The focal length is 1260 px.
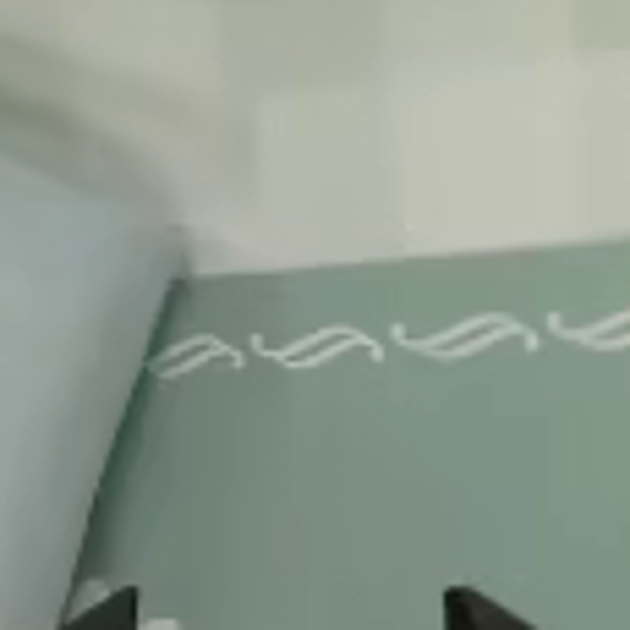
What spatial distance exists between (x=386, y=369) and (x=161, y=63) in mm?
91

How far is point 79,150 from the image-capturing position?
1.032ft

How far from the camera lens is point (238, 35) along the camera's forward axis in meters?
0.295

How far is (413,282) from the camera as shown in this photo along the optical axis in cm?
28.9

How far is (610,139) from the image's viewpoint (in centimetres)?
26.9

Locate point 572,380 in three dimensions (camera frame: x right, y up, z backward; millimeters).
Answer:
(57, -15, -279)

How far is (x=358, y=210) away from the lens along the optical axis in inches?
11.48

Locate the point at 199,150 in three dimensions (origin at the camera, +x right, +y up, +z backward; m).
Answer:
(-0.028, 0.039, -0.303)

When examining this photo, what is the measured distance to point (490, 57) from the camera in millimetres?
276

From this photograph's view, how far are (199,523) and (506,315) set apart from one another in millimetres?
97

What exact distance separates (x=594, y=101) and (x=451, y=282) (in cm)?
5.0

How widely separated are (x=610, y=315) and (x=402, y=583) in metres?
0.082

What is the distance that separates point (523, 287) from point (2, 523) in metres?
0.144

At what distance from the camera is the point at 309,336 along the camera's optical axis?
0.301 m

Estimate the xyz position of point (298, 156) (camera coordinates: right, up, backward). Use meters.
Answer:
(-0.004, 0.037, -0.295)

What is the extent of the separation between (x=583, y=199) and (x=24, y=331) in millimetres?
140

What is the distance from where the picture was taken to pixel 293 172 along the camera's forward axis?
0.296m

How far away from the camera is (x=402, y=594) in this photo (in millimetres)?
302
